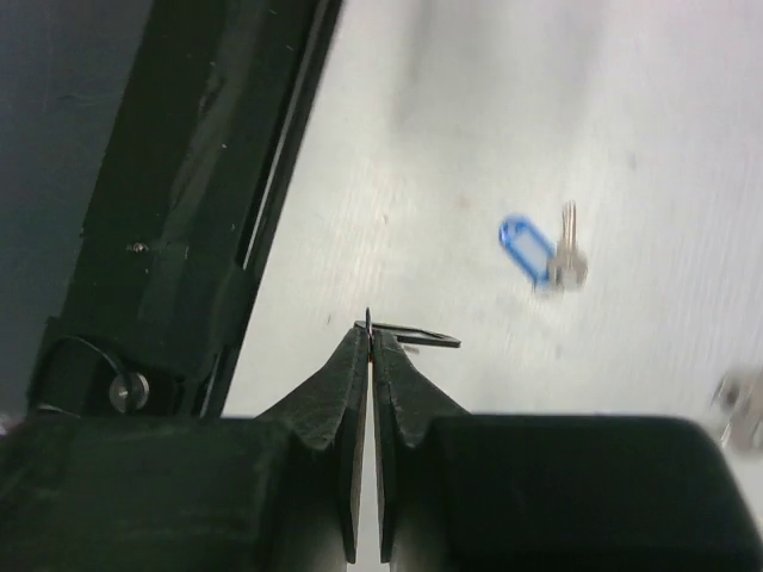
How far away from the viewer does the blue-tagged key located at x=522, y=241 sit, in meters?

Approximately 0.304 m.

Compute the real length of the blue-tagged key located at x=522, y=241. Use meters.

Somewhere around 0.041 m.

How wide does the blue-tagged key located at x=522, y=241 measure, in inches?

Close to 0.9 in.

